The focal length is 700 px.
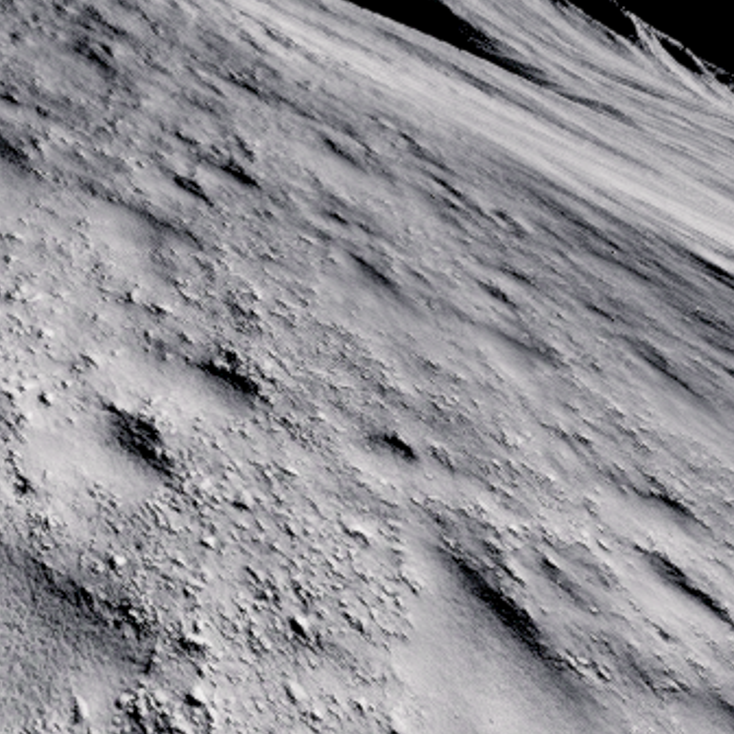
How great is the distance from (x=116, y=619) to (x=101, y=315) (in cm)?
243

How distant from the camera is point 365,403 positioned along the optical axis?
5.78 m

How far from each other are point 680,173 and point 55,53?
57569 millimetres

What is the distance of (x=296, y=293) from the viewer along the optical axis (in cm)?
669

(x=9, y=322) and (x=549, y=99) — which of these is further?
(x=549, y=99)

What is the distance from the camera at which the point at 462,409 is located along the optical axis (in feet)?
21.0

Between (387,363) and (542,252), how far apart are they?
5.91 m

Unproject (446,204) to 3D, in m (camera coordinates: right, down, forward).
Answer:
(1.30, -2.71, 11.26)

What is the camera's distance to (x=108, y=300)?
5.24m

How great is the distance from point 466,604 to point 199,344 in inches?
101

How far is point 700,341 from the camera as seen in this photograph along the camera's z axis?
11.1 meters

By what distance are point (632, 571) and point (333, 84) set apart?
12740mm

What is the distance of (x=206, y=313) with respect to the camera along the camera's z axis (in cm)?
572

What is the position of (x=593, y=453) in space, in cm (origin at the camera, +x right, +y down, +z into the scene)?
(206, 72, 683)

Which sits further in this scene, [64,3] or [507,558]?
[64,3]

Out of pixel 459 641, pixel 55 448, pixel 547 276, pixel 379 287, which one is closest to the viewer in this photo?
pixel 55 448

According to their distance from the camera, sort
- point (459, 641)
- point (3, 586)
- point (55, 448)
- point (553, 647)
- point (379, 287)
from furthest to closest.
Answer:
point (379, 287) > point (553, 647) > point (459, 641) > point (55, 448) > point (3, 586)

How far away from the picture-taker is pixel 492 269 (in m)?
9.72

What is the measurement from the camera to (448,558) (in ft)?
15.6

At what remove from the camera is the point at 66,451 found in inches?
155

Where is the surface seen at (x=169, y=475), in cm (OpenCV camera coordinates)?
(-115, 59, 417)

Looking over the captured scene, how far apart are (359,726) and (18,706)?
1.47 meters
